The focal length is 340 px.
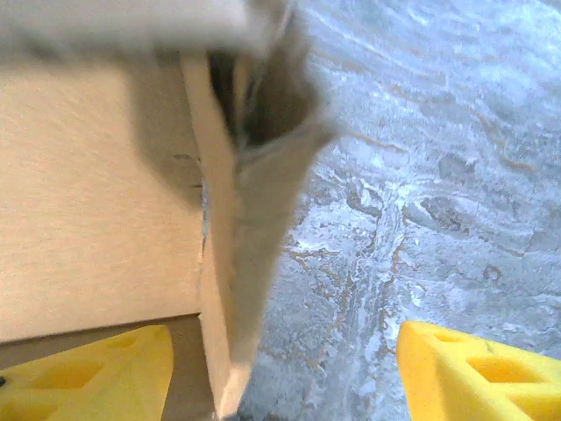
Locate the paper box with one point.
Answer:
[97,202]

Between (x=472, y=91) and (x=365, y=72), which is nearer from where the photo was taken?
(x=365, y=72)

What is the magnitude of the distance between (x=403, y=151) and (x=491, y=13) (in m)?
0.174

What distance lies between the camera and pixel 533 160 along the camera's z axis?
26.9 cm

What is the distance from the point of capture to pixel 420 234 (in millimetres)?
225

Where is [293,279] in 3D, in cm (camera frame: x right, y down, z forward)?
(0.7, 3.9, 19.6)

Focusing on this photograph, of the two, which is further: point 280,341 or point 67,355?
point 280,341

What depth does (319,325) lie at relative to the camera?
0.194m

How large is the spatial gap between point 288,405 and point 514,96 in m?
0.291

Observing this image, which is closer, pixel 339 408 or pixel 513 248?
pixel 339 408

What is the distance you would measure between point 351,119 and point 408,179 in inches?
2.23

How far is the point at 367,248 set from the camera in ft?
0.699

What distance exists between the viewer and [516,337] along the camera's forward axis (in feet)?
0.744

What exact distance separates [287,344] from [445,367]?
0.424 feet

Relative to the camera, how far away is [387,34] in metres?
0.258

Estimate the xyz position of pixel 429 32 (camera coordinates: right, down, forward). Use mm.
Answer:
(119, -142, 271)

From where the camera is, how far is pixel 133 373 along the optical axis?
0.237ft

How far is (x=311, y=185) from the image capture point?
0.698 feet
